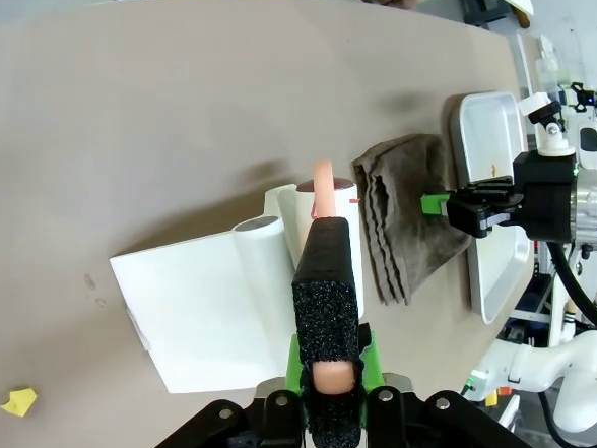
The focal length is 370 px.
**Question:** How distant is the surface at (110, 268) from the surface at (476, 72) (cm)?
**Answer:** 59.9

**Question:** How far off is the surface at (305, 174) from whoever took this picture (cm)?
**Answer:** 30.0

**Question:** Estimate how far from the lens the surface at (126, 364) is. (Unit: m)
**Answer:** 0.208

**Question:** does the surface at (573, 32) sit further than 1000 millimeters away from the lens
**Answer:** yes

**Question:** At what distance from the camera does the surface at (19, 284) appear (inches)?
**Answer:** 6.5

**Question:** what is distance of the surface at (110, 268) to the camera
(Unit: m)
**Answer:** 0.202

